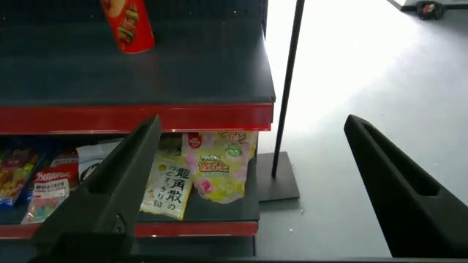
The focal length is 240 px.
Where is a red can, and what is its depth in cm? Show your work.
Position in the image: (131, 21)
Edges: (111, 28), (147, 18)
Apparent span = √((147 - 111)² + (28 - 18)²) = 37 px
Physical span ≈ 6.2 cm
Depth = focal length · physical span / apparent span = 240 · 6.2 / 37 = 40.2 cm
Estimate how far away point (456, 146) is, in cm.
139.1
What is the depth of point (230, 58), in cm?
41.9
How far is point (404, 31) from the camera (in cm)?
226.8
